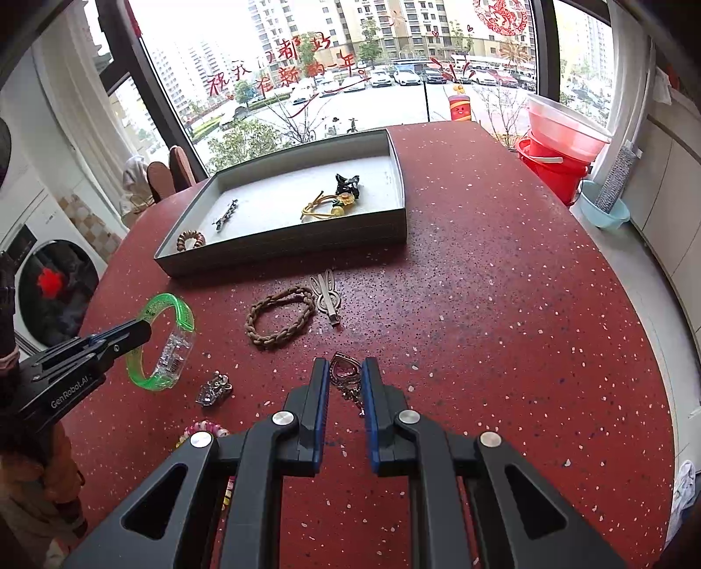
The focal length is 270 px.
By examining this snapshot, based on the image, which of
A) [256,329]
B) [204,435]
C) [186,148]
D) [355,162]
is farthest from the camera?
[186,148]

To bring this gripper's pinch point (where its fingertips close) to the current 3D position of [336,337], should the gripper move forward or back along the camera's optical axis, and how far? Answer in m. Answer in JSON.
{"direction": "forward", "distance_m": 0.064}

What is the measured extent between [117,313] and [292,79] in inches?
41.91

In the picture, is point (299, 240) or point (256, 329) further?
point (299, 240)

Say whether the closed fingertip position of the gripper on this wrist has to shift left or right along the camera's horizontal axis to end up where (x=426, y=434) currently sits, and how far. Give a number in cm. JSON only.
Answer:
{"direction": "right", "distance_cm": 2.2}

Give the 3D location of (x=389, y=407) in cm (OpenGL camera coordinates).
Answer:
(1.5, -3.5, -8.2)

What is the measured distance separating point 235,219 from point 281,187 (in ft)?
0.263

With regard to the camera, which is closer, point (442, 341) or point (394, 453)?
point (394, 453)

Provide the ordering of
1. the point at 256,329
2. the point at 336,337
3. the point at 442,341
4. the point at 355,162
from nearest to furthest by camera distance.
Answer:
the point at 442,341
the point at 336,337
the point at 256,329
the point at 355,162

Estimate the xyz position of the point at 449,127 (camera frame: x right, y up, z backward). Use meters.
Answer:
(0.189, 0.306, -0.383)

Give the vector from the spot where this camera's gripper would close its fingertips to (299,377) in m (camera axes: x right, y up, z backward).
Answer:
(-0.032, -0.018, -0.052)

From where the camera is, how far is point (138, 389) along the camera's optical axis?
204mm

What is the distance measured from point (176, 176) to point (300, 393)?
118.1cm

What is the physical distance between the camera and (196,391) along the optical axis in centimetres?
19.1

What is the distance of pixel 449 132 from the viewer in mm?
371

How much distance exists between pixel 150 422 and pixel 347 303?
212 millimetres

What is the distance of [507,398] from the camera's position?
0.452 feet

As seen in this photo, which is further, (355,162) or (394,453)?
(355,162)

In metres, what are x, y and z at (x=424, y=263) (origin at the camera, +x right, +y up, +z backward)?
(0.067, 0.029, -0.215)

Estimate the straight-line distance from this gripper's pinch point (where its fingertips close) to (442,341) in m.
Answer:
0.079

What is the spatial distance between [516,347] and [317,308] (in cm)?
15.2

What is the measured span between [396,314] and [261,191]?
28.5 cm

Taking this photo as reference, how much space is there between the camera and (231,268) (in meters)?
0.271

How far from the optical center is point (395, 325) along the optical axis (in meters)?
0.188

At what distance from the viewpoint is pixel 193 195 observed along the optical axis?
45.0 cm

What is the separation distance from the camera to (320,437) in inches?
2.75

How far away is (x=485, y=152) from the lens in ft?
1.025
